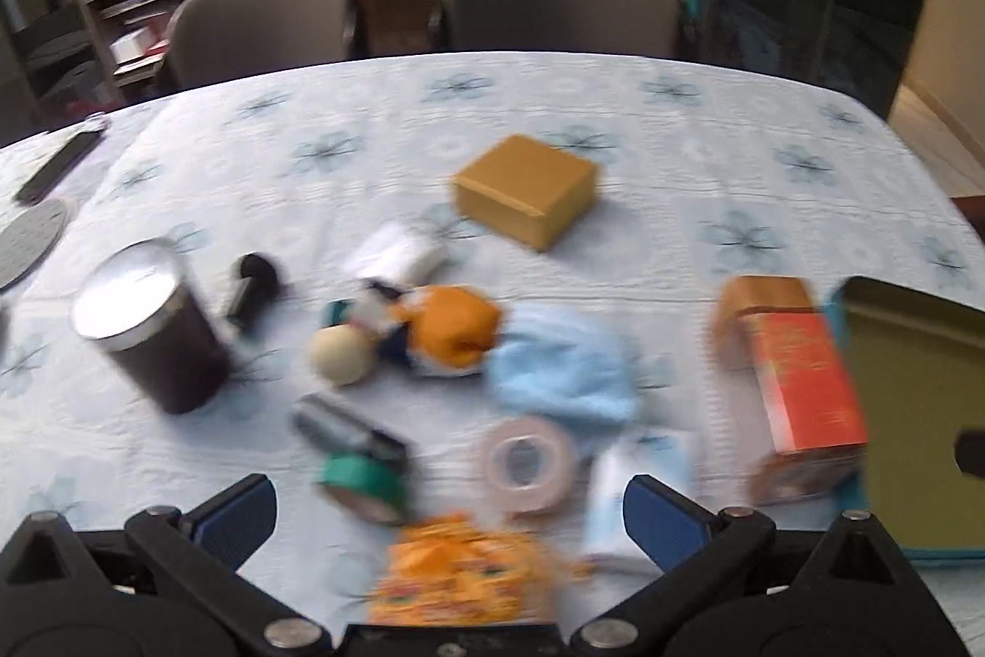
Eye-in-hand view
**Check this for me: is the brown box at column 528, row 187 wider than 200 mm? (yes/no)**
No

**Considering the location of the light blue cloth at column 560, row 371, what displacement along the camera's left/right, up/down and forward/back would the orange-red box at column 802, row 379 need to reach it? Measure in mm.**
Left: 130 mm; up: 5 mm; forward: 28 mm

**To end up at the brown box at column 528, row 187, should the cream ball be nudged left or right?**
Right

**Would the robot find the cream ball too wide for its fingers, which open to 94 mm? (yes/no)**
No

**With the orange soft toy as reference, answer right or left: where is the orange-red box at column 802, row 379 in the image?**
Right

